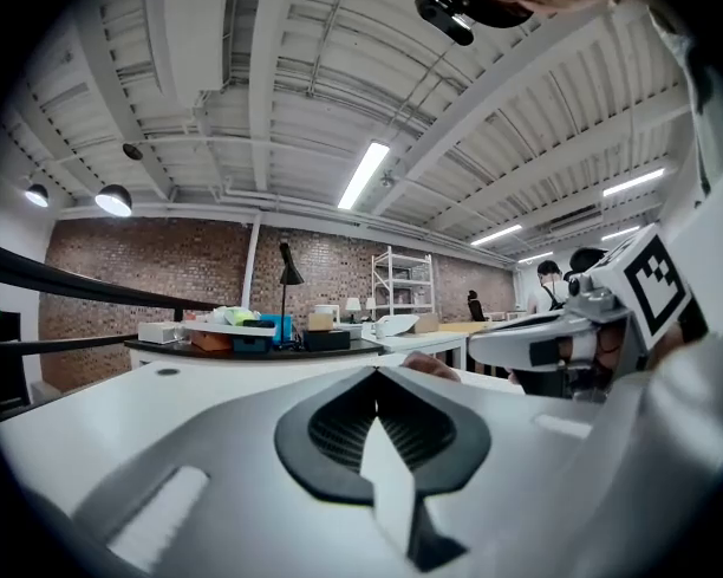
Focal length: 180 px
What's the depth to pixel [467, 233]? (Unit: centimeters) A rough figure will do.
Close to 418 cm.
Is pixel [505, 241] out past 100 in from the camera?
yes
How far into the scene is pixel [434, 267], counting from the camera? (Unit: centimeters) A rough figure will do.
Roughly 414 cm.
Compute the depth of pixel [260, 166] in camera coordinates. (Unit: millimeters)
I'd estimate 1867 mm.
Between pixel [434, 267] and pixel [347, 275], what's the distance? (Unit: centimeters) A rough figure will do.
It's about 223 cm.
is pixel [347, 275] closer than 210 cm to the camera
no
